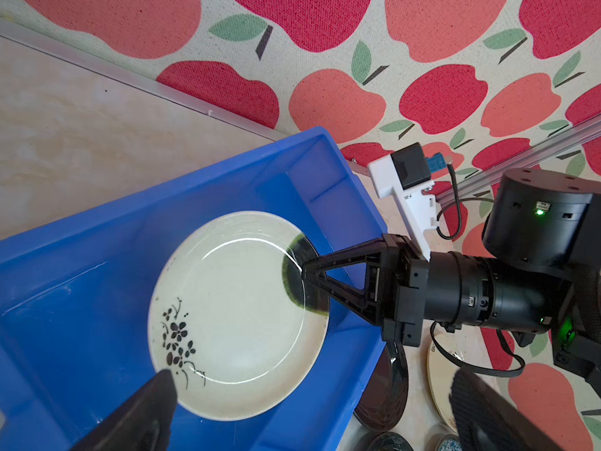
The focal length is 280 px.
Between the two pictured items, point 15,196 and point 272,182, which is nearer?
point 15,196

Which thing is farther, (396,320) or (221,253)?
(221,253)

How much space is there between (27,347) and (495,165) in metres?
0.932

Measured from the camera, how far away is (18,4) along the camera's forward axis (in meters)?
0.295

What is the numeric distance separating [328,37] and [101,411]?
438 mm

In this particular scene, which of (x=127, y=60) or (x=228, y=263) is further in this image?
(x=127, y=60)

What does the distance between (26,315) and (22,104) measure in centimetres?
17.9

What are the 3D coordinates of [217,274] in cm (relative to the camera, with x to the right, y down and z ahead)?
(-6.8, 3.8, 24.0)

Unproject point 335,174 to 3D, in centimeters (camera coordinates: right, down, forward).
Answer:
(5.0, -6.7, 39.8)

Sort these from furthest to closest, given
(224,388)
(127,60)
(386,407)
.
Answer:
(386,407)
(127,60)
(224,388)

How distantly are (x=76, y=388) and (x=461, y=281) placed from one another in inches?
12.07

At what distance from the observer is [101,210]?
0.621 ft

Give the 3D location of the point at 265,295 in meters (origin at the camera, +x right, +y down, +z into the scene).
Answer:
(-0.031, 0.059, 0.261)

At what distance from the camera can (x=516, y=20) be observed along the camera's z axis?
1.278ft

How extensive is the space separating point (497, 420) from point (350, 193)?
339mm

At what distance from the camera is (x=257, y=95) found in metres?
0.437

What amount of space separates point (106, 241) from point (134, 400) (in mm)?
178

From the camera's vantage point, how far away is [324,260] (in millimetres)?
261

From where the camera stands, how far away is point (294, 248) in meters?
0.268

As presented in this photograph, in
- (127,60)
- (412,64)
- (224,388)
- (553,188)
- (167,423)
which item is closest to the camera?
(167,423)

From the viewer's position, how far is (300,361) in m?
0.257

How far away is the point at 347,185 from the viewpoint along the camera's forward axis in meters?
0.393

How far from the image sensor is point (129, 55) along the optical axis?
356 mm
